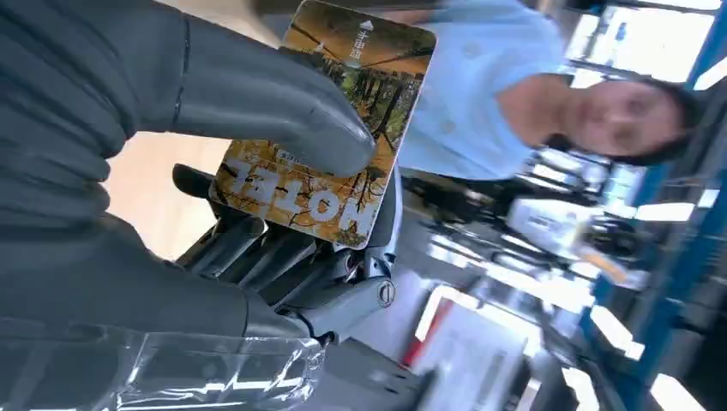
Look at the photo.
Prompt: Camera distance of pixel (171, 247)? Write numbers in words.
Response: Thirty-nine centimetres

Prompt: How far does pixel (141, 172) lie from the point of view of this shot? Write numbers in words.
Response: Thirty-three centimetres

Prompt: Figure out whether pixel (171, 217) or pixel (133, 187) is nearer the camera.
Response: Pixel (133, 187)

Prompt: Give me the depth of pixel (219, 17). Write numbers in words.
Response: Thirty-three centimetres

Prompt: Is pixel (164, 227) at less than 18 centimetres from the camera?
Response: No

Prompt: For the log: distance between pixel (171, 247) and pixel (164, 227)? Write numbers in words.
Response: Three centimetres

